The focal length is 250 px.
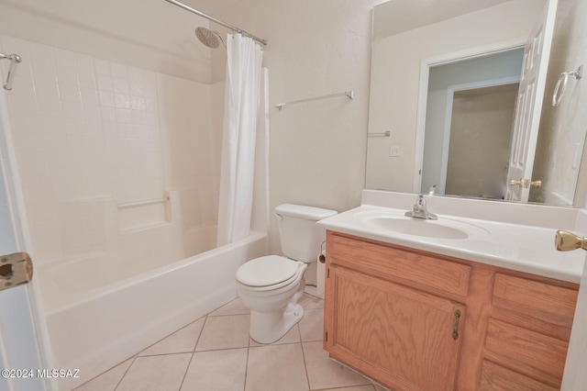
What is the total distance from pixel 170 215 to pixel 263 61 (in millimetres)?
1536

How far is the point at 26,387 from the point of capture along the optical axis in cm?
44

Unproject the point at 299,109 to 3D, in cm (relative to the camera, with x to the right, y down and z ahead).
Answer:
(4, -62, 180)

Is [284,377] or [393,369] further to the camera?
[284,377]

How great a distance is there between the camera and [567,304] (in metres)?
0.69

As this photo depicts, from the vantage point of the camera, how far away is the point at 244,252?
6.30ft

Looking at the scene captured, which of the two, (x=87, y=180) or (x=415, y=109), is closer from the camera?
(x=415, y=109)

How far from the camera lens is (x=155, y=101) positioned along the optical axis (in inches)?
82.7

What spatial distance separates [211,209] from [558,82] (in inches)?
101

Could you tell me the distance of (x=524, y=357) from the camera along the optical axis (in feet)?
2.48

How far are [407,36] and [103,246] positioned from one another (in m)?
2.43

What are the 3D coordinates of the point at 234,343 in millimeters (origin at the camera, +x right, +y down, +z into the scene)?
(-347, 869, 1449)

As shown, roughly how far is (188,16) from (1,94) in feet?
7.76

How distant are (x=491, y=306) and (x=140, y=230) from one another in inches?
89.0

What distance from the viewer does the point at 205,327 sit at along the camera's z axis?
158 centimetres

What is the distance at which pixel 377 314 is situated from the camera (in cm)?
105

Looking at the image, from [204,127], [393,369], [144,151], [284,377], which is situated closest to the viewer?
[393,369]

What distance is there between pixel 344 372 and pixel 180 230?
175 cm

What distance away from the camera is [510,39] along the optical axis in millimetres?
1092

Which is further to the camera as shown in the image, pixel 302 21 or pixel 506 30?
pixel 302 21

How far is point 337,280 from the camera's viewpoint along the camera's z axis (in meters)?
1.16

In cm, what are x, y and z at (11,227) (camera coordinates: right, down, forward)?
(-49, 5, 43)

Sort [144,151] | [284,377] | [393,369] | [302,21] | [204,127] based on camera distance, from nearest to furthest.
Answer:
[393,369]
[284,377]
[302,21]
[144,151]
[204,127]
